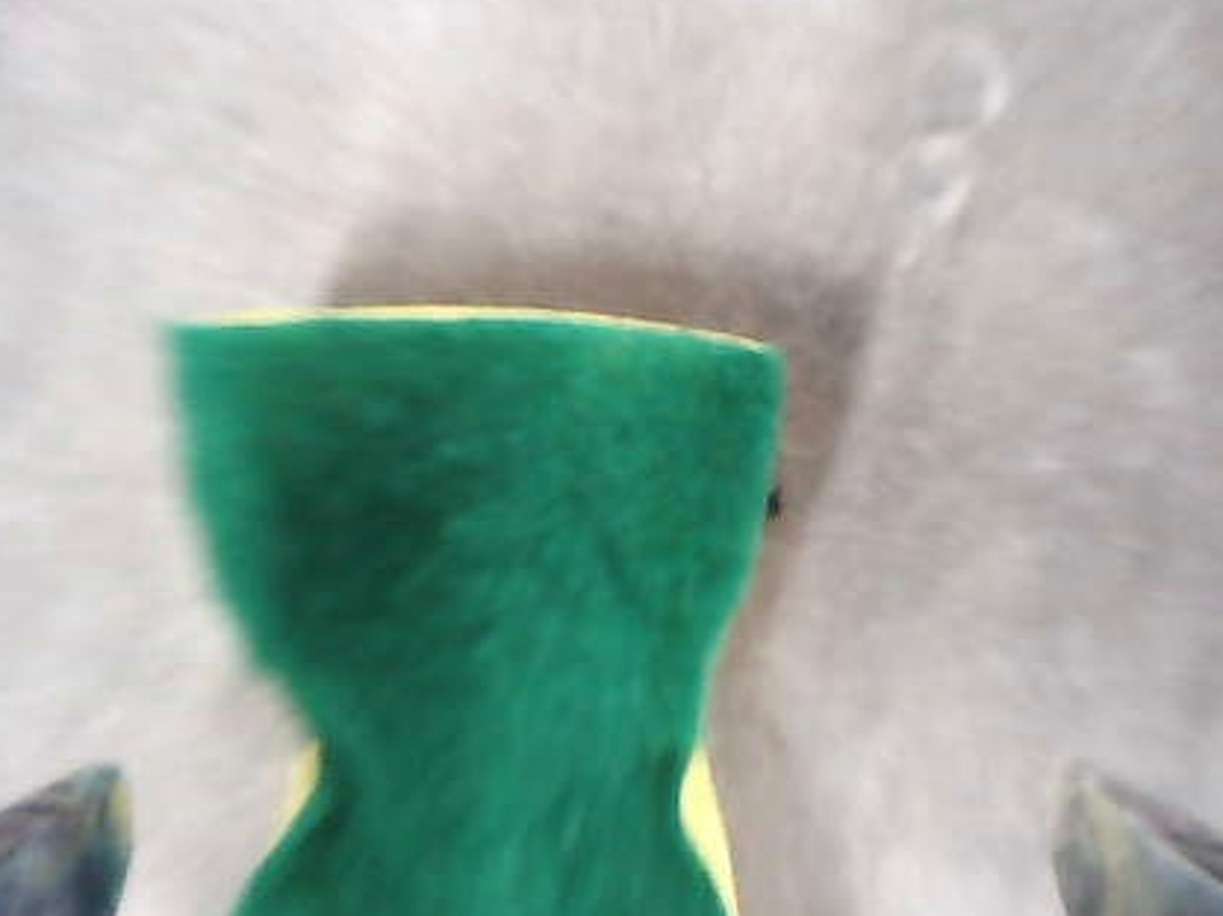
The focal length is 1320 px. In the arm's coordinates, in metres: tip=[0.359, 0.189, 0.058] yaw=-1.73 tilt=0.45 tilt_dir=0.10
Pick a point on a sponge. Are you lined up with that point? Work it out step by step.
Sponge: at (487, 516)
Spot straight below the gripper: (608, 784)
Gap right in the image ≈ -0.013 m
Gap up in the image ≈ 0.029 m
Image right, in the arm's axes = (cos(yaw), sin(yaw)) = (cos(-1.73), sin(-1.73)) = (-0.159, -0.987)
Image up, in the arm's axes = (-sin(yaw), cos(yaw)) = (0.987, -0.159)
Move = gap right × image right + gap up × image up = -0.013 × (-0.159, -0.987) + 0.029 × (0.987, -0.159) = (0.031, 0.008) m
Goal = tip + move = (0.359, 0.189) + (0.031, 0.008) = (0.390, 0.197) m
Distance to move = √(0.031² + 0.008²) = 0.032 m
Lined up (within 0.02 m)? 0.032 ≥ 0.02, so no
